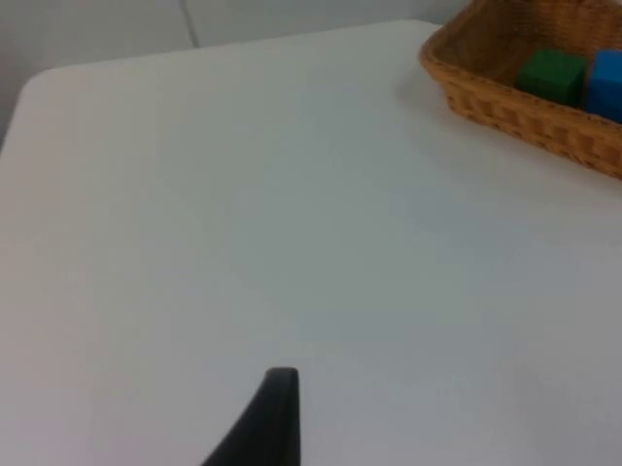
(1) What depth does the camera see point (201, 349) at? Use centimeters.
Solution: 46.1 cm
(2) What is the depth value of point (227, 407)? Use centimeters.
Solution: 42.8 cm
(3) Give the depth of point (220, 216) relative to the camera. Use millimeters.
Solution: 553 mm
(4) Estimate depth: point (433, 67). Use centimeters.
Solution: 56.7 cm
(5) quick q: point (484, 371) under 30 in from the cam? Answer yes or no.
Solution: yes
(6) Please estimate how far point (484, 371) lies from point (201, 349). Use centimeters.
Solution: 21.2 cm
